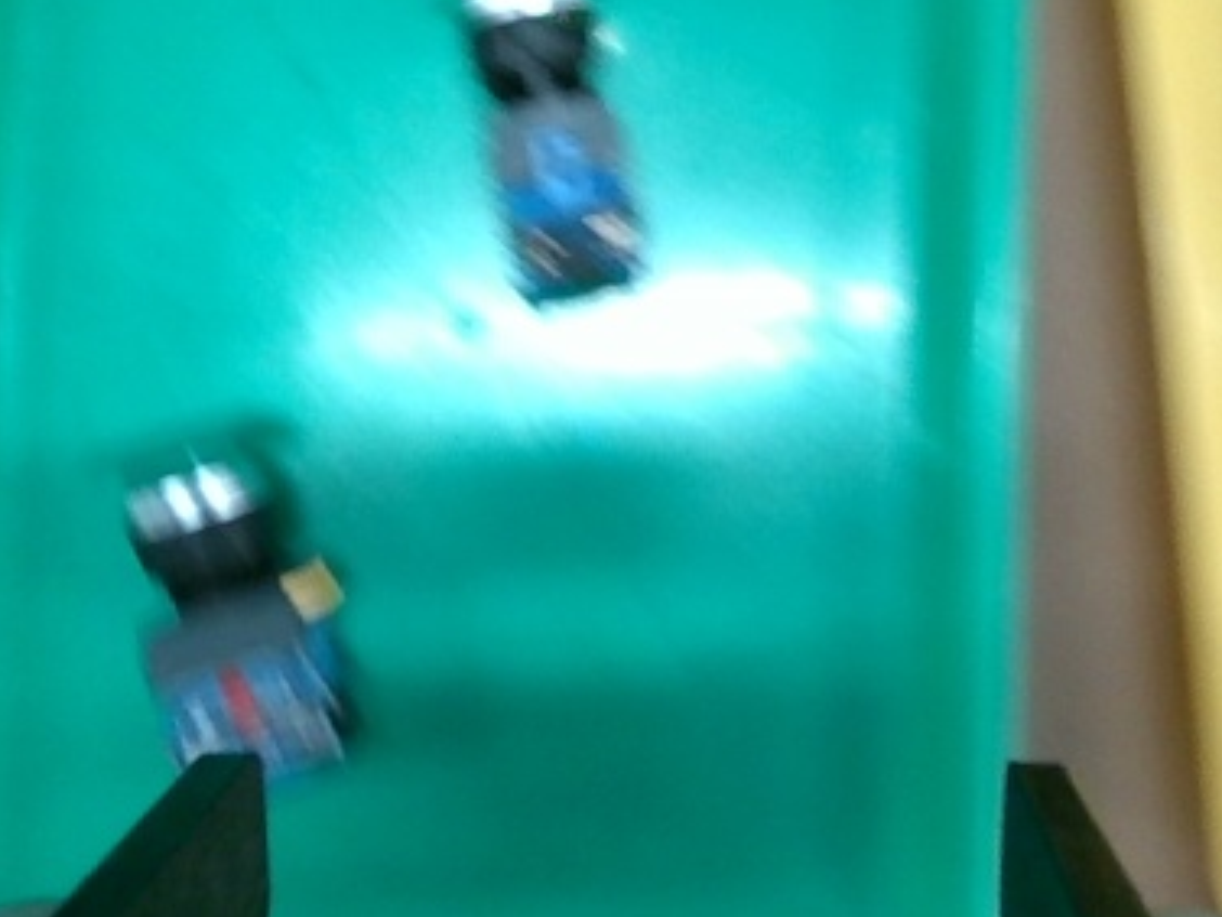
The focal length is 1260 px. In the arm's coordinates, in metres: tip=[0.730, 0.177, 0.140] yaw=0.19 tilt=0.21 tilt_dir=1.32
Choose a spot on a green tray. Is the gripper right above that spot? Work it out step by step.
Green tray: pixel (667, 541)
Spot straight below the gripper: (626, 634)
Gap right in the picture ~ 0.010 m
Gap up in the picture ~ 0.021 m
Picture right, in the arm's axes = (cos(yaw), sin(yaw)) = (cos(0.19), sin(0.19)) = (0.982, 0.189)
Picture up, in the arm's axes = (-sin(yaw), cos(yaw)) = (-0.189, 0.982)
Move = gap right * picture right + gap up * picture up = 0.010 * (0.982, 0.189) + 0.021 * (-0.189, 0.982) = (0.006, 0.023) m
New position = tip + move = (0.730, 0.177) + (0.006, 0.023) = (0.736, 0.200) m
Distance to move = sqrt(0.006**2 + 0.023**2) = 0.024 m
Lined up (within 0.02 m)? 0.024 >= 0.02, so no
